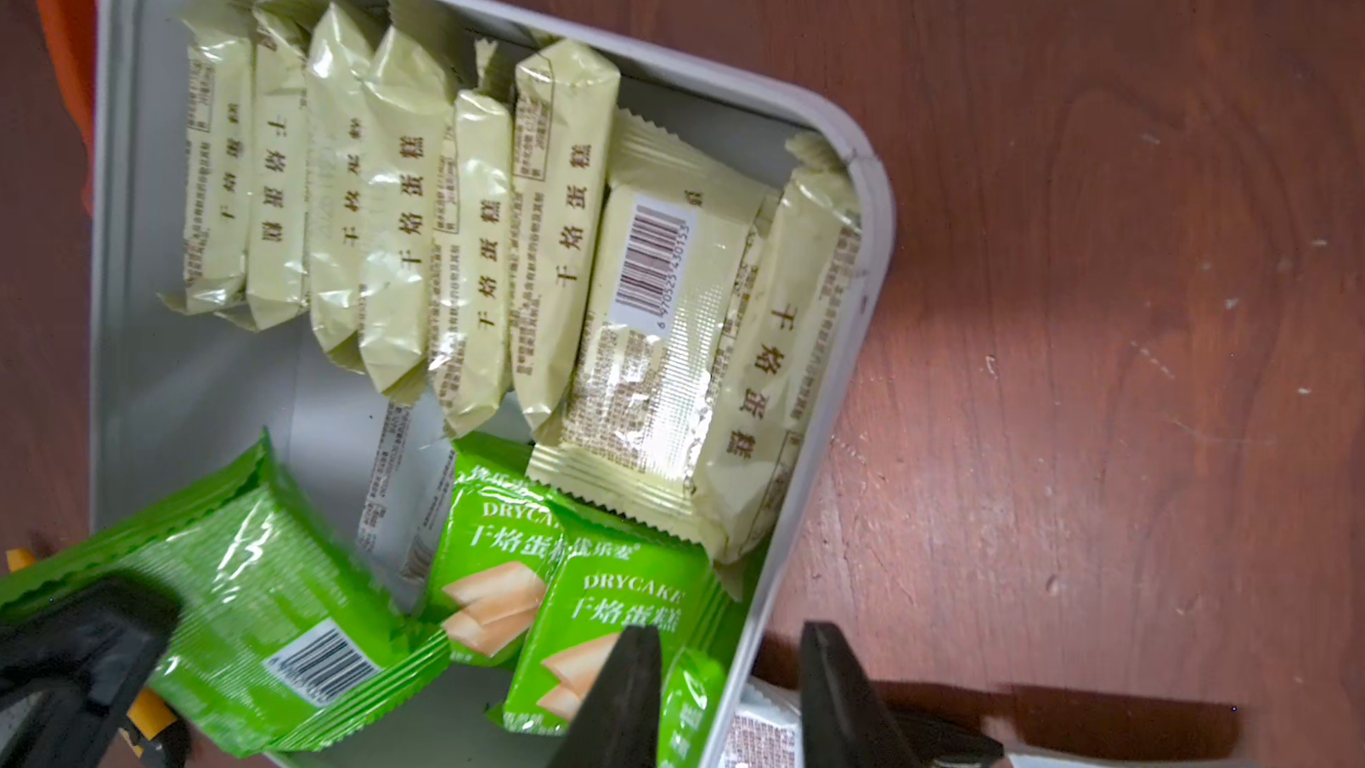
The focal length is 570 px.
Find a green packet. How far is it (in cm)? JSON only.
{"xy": [294, 654], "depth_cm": 14.1}
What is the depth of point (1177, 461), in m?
0.134
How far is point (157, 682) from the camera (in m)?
0.137
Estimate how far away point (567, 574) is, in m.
0.138
